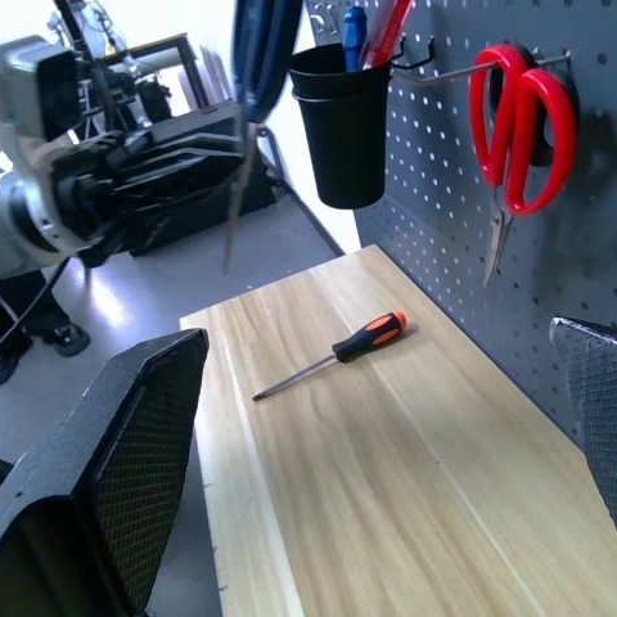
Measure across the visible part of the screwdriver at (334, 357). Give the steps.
Actual size ≈ 17.2 cm
Endpoints: (262, 399), (406, 317)
Apparent size = √((406 − 262)² + (399 − 317)²) = 166 px
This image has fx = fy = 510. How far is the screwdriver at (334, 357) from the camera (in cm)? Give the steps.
Depth = focal length × actual size ÷ apparent size = 510 × 17.2 ÷ 166 = 52.8 cm
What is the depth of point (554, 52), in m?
0.25
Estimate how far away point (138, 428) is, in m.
0.07
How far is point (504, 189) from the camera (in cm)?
30.4
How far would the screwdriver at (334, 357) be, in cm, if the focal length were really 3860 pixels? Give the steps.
Depth = focal length × actual size ÷ apparent size = 3860 × 17.2 ÷ 166 = 400.0 cm
